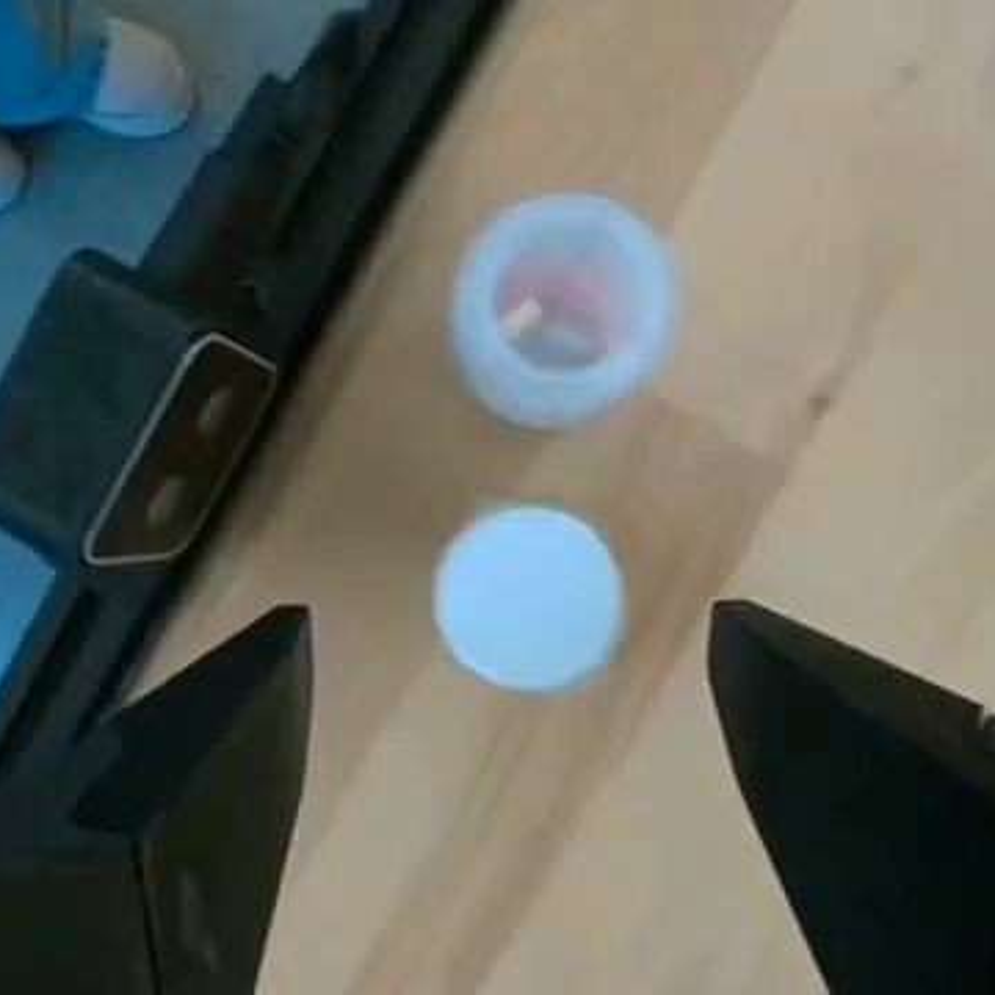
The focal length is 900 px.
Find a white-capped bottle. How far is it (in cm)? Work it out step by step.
Position in the image: (526, 592)
Edge pixels: (432, 598), (623, 598)
Size in pixels = 623 - 432 = 191 px
Physical size ≈ 2.7 cm
Distance from the camera = focal length * physical size / size in pixels = 900 * 2.7 / 191 = 12.7 cm
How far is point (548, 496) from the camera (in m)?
0.190
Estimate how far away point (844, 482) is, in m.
0.186
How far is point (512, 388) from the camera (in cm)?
13.4
